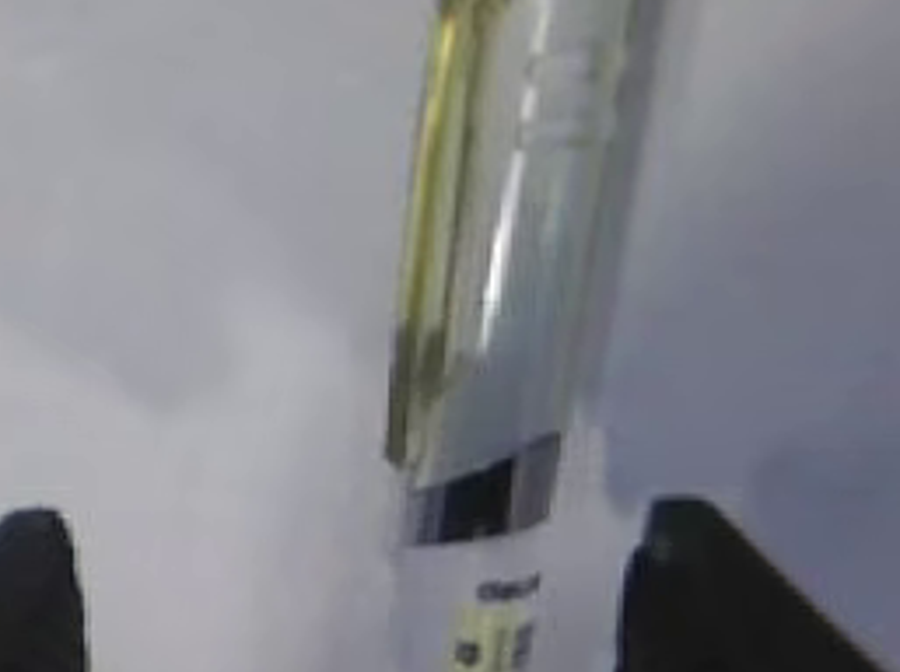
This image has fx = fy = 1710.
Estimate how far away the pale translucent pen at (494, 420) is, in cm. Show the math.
Physical size ~ 1.4 cm
Opposite edges: (391, 409), (565, 429)
Apparent size = sqrt((565 - 391)**2 + (429 - 409)**2) = 175 px
Depth = focal length * physical size / apparent size = 1710 * 1.4 / 175 = 13.7 cm
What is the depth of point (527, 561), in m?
0.138
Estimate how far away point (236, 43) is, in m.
0.146
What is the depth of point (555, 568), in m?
0.145
